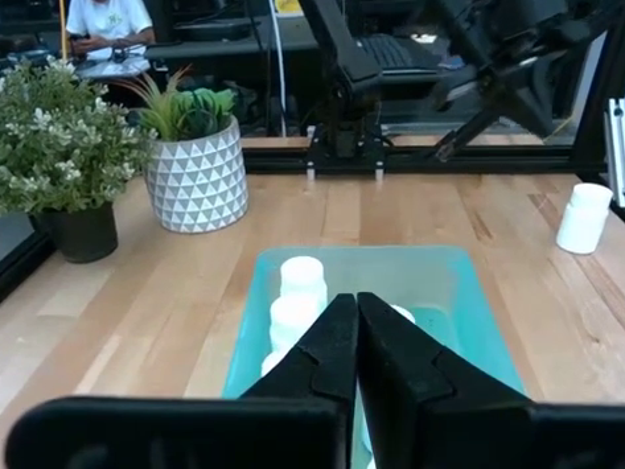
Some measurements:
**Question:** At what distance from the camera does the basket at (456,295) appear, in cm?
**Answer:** 39.5 centimeters

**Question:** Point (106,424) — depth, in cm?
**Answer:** 3.5 centimeters

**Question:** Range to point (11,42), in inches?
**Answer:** 84.0 inches

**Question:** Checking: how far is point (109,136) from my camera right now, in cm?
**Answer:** 44.8 centimeters

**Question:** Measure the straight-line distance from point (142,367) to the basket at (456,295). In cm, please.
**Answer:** 29.0 centimeters

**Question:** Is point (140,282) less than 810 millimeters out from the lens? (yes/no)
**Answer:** yes

